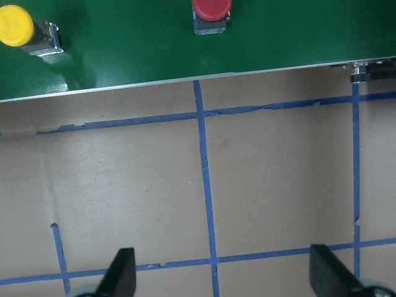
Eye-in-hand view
Question: what's the side-to-side gap from the fingers to the yellow button at (x=15, y=27)
No need to be exact. Spell it out.
Answer: One hundred ninety-eight millimetres left.

Question: Are the gripper fingertips closer than 600 millimetres to the red button at (x=211, y=9)? True or false?
Answer: True.

Question: How big a vertical shift, in the gripper's frame, aims the gripper at the yellow button at (x=15, y=27)? No need to be exact. Spell it out.
Answer: One hundred sixty-six millimetres up.

